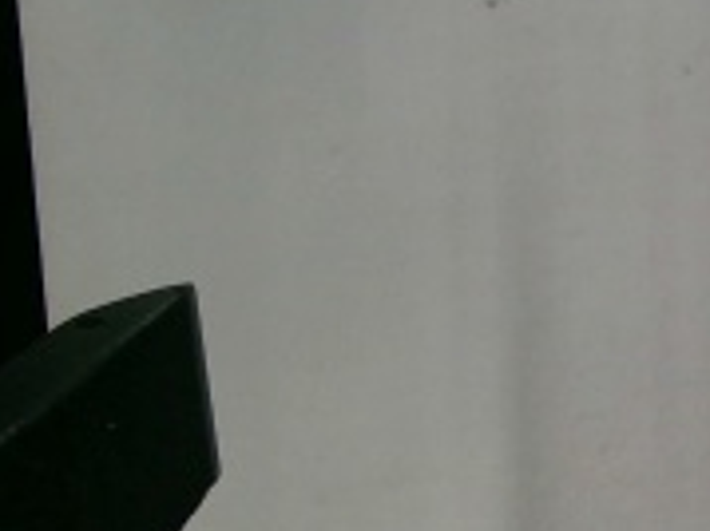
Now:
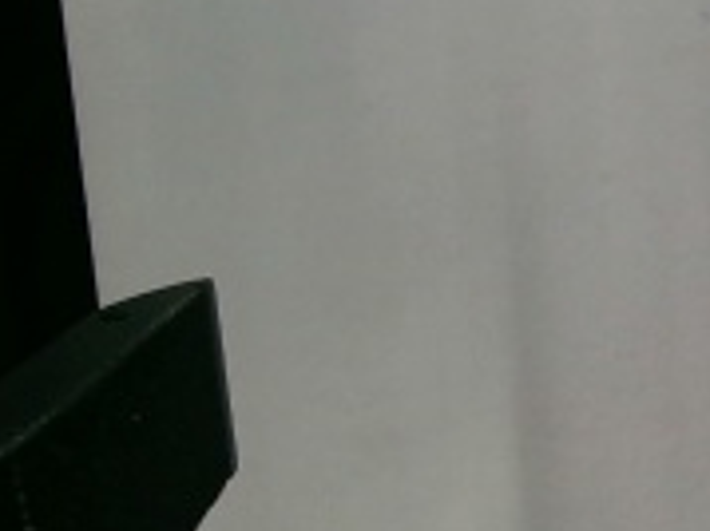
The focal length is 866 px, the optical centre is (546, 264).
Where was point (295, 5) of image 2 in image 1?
[263, 43]
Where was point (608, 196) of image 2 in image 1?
[579, 251]
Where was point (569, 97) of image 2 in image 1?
[542, 148]
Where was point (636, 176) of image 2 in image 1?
[608, 232]
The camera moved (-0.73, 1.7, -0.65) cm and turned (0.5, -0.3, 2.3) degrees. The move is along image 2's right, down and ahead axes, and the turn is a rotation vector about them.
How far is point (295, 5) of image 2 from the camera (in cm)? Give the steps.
Same point in image 1: (263, 43)
Lens distortion: small
With the camera's turn undone = (263, 43) rotated by (-0.5, 0.3, -2.3) degrees = (260, 63)
Disparity in y = 63 - 5 = 58 px
Pixels from centre = 63 - 264 = -201 px
Depth = (focal length · move down - pixels from centre · move ahead) / disparity = (866 · 1.7 - (-201) · (-0.65)) / 58 = (1472.2 - 130.65) / 58 = 1341.55 / 58 = 23.1 cm
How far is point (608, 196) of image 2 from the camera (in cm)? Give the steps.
Same point in image 1: (579, 251)
Lens distortion: small
With the camera's turn undone = (579, 251) rotated by (-0.5, 0.3, -2.3) degrees = (583, 257)
Disparity in y = 257 - 196 = 61 px
Pixels from centre = 257 - 264 = -7 px
Depth = (focal length · move down - pixels from centre · move ahead) / disparity = (866 · 1.7 - (-7) · (-0.65)) / 61 = (1472.2 - 4.55) / 61 = 1467.65 / 61 = 24.1 cm
